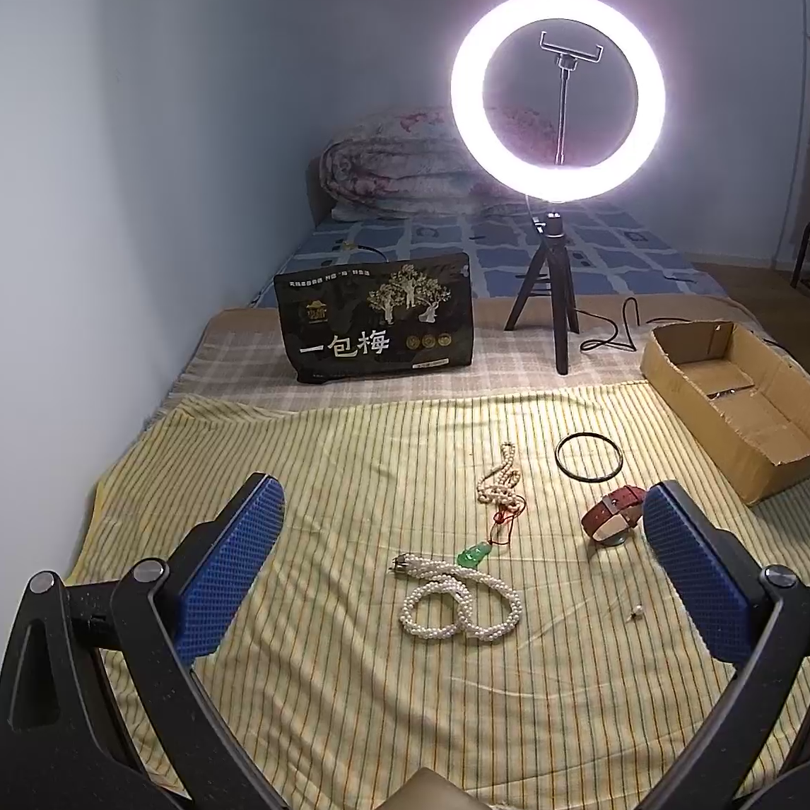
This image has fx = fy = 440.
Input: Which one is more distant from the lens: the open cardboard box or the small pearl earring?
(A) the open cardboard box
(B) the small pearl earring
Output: (A) the open cardboard box
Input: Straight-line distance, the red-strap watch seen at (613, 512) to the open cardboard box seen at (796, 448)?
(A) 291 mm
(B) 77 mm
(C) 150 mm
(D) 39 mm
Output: (A) 291 mm
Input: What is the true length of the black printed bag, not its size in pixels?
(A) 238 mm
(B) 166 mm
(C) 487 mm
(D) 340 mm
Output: (A) 238 mm
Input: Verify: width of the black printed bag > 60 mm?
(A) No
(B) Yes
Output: (B) Yes
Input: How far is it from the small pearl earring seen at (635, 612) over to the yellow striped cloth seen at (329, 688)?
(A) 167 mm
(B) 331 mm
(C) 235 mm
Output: (C) 235 mm
